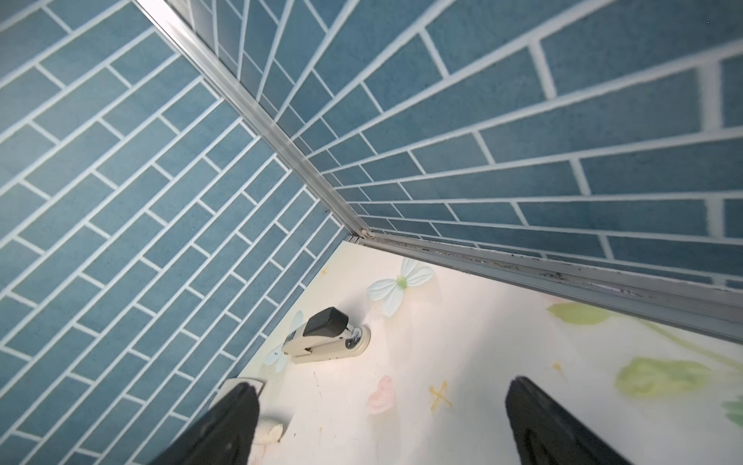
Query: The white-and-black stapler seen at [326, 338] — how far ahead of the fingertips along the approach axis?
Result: 188 millimetres
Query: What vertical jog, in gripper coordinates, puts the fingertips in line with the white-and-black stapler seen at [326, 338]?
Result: 178 millimetres down
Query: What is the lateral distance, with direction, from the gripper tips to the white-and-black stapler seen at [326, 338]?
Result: 61 millimetres left
